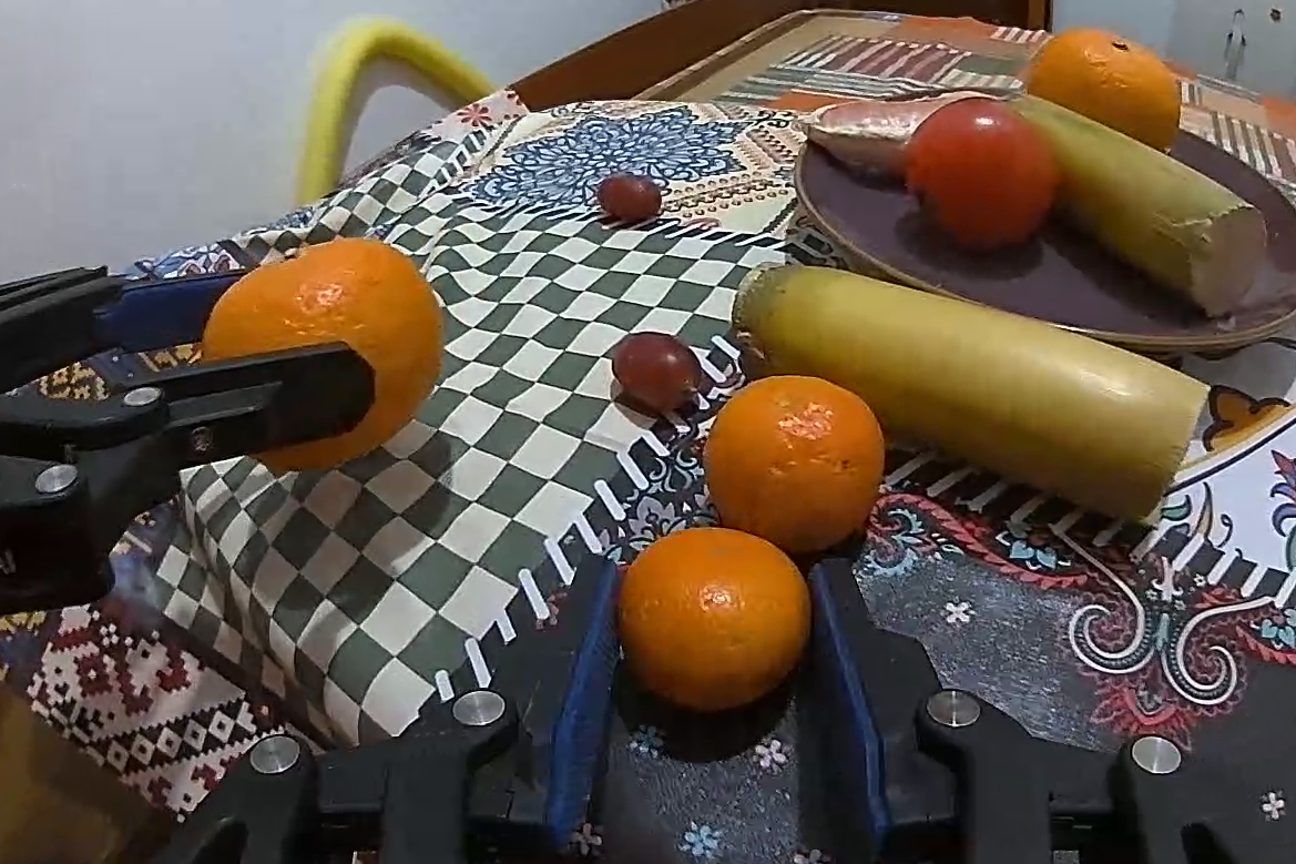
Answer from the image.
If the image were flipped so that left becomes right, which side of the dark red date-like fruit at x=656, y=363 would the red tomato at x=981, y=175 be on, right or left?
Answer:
left
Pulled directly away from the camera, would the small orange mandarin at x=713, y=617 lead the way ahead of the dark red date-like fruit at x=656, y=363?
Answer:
no
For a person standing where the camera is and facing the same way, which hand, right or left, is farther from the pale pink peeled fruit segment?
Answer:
left
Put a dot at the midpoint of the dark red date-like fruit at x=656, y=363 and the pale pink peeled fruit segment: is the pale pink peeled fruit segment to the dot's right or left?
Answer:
right
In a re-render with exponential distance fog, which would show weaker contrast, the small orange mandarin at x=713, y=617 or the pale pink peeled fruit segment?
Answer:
the pale pink peeled fruit segment
